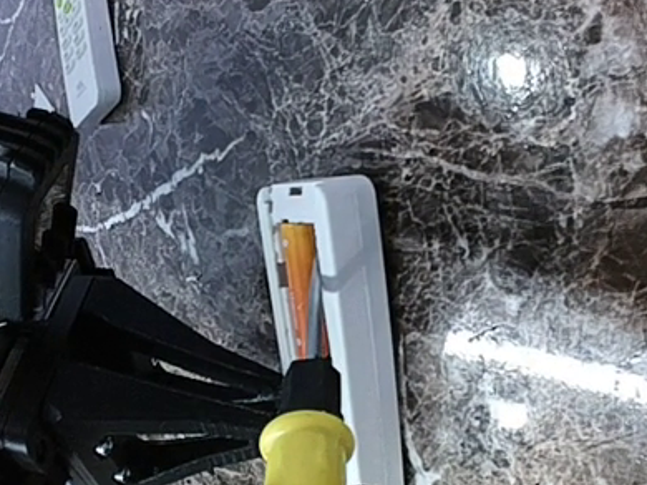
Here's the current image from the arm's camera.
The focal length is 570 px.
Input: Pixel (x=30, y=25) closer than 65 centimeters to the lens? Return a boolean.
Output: true
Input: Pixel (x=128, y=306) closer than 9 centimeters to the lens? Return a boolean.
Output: false
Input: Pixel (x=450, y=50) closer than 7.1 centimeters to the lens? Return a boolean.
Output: false
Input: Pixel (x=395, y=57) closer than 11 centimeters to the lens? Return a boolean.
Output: false
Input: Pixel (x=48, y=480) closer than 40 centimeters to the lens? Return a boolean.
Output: true
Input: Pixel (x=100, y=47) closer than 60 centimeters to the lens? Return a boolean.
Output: true
